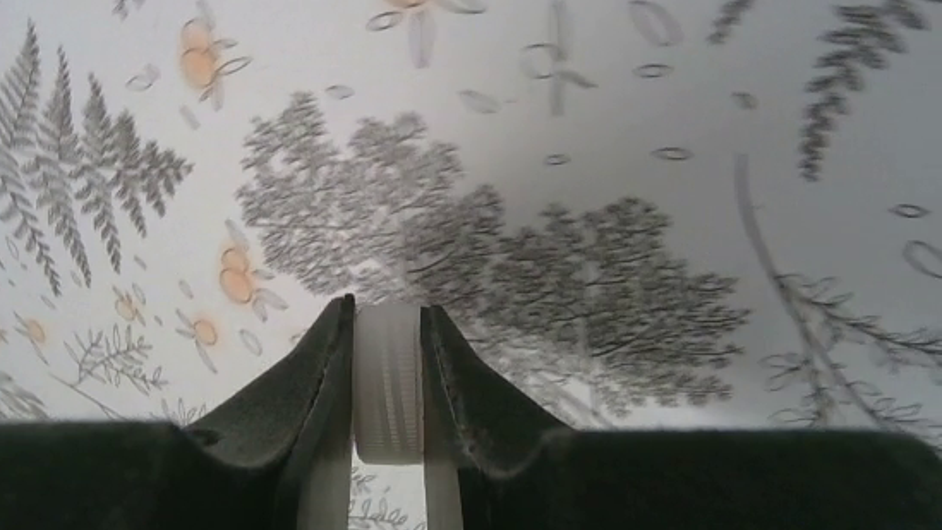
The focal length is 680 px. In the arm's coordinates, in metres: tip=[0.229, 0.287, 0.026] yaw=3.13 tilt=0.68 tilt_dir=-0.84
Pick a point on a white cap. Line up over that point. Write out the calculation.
White cap: at (390, 388)
Going straight down, the gripper lands at: (417, 292)
Error right in the image: about 0.010 m, after correcting for the viewing angle (in raw pixels, the point is left of the landing spot)
Error up in the image: about -0.005 m
Image right, in the arm's axes = (cos(yaw), sin(yaw)) = (cos(3.13), sin(3.13)) = (-1.000, 0.012)
Image up, in the arm's axes = (-sin(yaw), cos(yaw)) = (-0.012, -1.000)
Move = error right * image right + error up * image up = 0.010 * (-1.000, 0.012) + (-0.005) * (-0.012, -1.000) = (-0.010, 0.005) m
Target = tip + move = (0.229, 0.287) + (-0.010, 0.005) = (0.219, 0.292) m
Distance to move = sqrt((-0.010)^2 + 0.005^2) = 0.011 m
Lined up before moving (within 0.02 m)? 0.011 < 0.02, so yes
